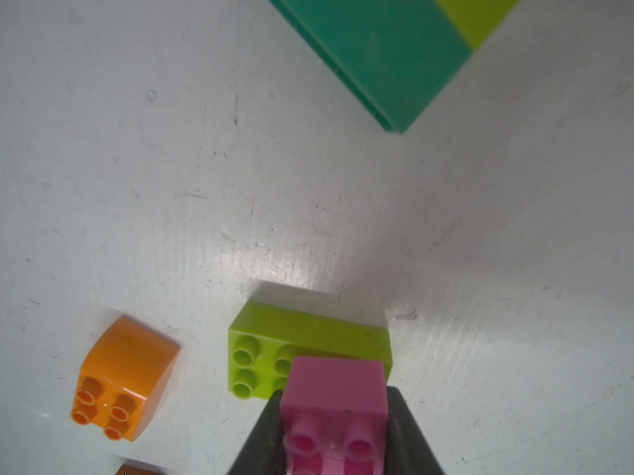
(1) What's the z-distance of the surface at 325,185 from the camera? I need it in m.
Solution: 0.094 m
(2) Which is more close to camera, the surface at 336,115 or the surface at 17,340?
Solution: The surface at 336,115
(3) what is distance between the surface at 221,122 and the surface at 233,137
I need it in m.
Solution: 0.006 m
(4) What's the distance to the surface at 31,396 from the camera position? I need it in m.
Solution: 0.151 m
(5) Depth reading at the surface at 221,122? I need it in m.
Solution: 0.090 m
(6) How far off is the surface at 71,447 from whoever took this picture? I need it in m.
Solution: 0.166 m
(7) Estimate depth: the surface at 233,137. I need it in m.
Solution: 0.092 m
